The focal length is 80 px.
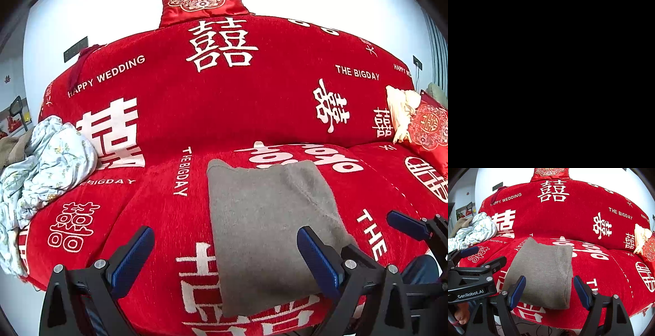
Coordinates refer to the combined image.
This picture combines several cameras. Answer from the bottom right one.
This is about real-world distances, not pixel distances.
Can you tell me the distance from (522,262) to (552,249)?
128 millimetres

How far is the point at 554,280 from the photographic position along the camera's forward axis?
20.1cm

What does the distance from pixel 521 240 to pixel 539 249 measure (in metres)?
0.302

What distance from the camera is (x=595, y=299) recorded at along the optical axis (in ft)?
0.214

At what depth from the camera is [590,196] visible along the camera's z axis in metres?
0.432

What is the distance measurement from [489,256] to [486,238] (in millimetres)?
312

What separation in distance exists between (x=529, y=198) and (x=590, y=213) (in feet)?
1.697

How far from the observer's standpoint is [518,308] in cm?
21.1

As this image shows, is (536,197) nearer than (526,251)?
No

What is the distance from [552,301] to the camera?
0.553 feet

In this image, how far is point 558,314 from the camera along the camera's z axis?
0.594 ft

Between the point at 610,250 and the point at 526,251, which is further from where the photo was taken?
the point at 610,250

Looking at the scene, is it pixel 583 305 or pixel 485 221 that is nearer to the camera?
pixel 583 305

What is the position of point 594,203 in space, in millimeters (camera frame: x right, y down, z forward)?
(356, -420, 446)

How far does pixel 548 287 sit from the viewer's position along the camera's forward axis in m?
0.189

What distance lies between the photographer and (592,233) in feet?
1.650

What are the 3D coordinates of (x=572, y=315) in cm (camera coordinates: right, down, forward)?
(6.3, 16.7, 17.1)

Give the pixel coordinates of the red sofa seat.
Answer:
[609,277]
